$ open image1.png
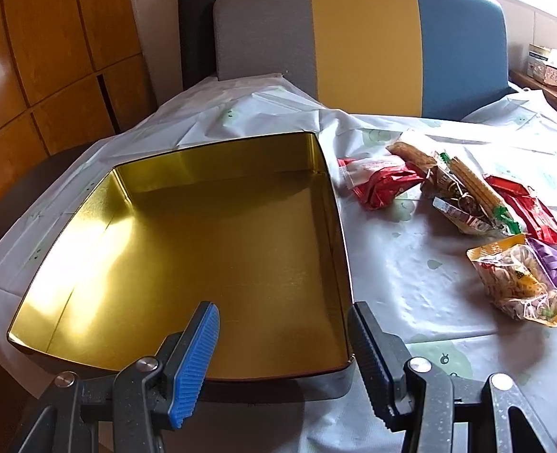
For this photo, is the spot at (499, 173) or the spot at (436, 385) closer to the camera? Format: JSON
{"answer": "spot at (436, 385)"}
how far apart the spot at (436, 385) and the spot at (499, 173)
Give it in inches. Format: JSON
{"answer_in": 15.9}
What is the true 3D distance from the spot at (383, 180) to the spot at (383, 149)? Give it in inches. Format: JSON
{"answer_in": 4.9}
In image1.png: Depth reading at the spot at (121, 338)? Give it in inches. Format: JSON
{"answer_in": 8.3}
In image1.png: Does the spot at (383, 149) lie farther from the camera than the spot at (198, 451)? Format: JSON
{"answer": true}
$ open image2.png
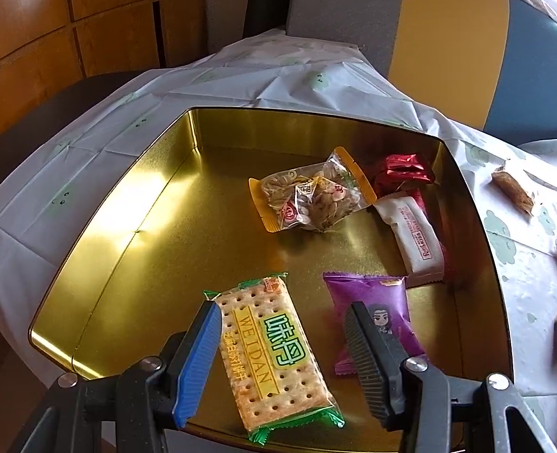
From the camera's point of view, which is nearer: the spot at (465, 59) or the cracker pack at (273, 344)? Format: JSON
{"answer": "cracker pack at (273, 344)"}
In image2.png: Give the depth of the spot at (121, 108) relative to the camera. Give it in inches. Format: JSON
{"answer_in": 16.4}
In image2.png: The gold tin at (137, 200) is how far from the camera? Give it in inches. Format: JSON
{"answer_in": 9.2}
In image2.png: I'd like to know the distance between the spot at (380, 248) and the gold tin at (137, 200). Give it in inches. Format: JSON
{"answer_in": 8.2}
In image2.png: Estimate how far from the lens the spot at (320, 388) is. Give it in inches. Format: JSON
{"answer_in": 5.4}
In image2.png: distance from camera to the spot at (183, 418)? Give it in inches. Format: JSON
{"answer_in": 2.6}
